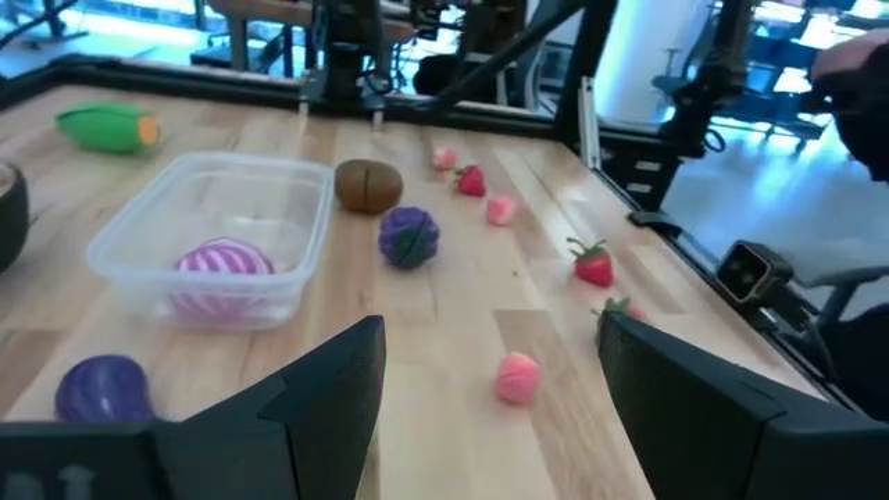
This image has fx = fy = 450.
Is `depth(the purple eggplant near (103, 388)) - depth(the brown round fruit near (368, 186))` positive or negative?
Answer: negative
Which way should I slide the crop box to centre the purple eggplant, right or left?
Answer: left
Would the left-right distance between the brown round fruit near (368, 186) and the purple eggplant start shrinking if the brown round fruit near (368, 186) rolled toward the left of the picture?
Answer: yes
In pixel coordinates with the origin at the top-left and y increasing downward, which has the larger y value: the brown round fruit near (368, 186) or the purple eggplant?
Answer: the purple eggplant
